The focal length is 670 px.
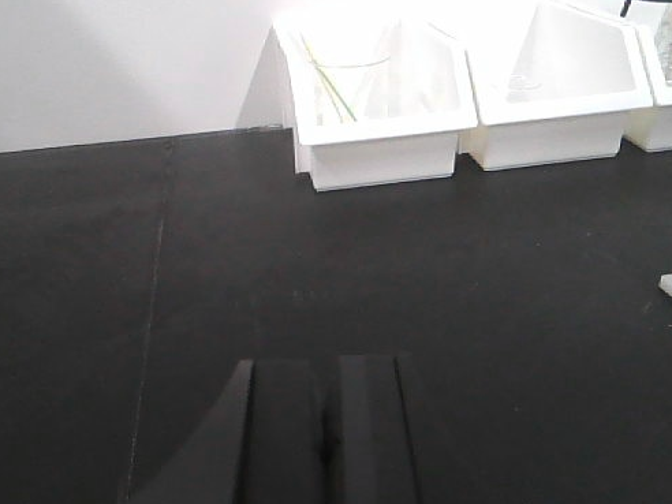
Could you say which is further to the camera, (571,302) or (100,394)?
(571,302)

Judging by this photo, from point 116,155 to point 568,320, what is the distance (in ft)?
1.638

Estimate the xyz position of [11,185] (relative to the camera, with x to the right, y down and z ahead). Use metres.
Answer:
(-0.317, -0.066, 0.654)

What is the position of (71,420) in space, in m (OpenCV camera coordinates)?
(-0.142, 0.090, 0.364)

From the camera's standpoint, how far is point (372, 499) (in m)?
0.081

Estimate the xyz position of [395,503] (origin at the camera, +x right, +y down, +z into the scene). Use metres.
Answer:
(0.007, 0.029, 0.080)

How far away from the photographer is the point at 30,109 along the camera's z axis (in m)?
0.723

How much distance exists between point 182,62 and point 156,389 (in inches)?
17.74

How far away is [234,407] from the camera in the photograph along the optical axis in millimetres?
99

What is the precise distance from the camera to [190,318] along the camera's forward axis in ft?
1.450

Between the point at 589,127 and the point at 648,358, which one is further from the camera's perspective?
the point at 589,127

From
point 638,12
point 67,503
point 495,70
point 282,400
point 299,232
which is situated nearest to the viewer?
point 282,400

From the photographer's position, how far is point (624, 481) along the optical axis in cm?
31.2

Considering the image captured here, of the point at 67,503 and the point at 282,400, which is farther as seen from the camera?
the point at 67,503

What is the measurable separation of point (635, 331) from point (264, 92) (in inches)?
19.33

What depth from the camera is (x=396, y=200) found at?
1.902ft

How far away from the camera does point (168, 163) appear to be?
685mm

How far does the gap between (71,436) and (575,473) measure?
0.251m

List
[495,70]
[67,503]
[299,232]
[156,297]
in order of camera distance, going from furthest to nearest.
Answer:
[495,70] > [299,232] > [156,297] > [67,503]

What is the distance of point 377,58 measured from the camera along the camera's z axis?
2.434 feet

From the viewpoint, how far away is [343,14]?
72.9 centimetres

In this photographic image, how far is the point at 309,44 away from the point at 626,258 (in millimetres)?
408

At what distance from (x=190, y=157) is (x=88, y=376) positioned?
13.52 inches
